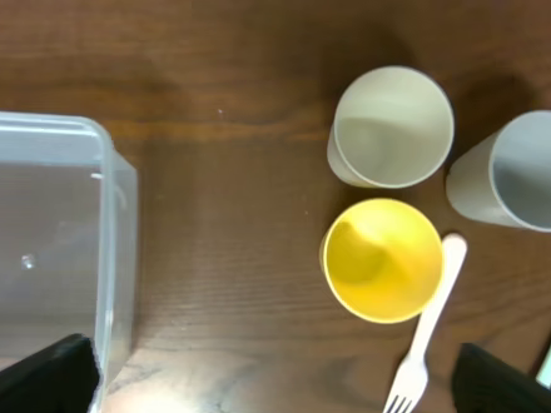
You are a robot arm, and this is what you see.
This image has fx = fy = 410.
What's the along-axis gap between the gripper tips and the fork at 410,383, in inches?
6.7 in
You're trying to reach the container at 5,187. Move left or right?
left
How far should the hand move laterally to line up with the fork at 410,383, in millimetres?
right: 113 mm
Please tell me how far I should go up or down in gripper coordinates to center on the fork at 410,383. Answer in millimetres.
down: 180 mm
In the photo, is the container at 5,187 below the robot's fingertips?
no
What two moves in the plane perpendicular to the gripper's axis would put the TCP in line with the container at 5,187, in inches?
left: 8.4 in, then down: 1.5 in
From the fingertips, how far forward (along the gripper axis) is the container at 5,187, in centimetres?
23.6 cm
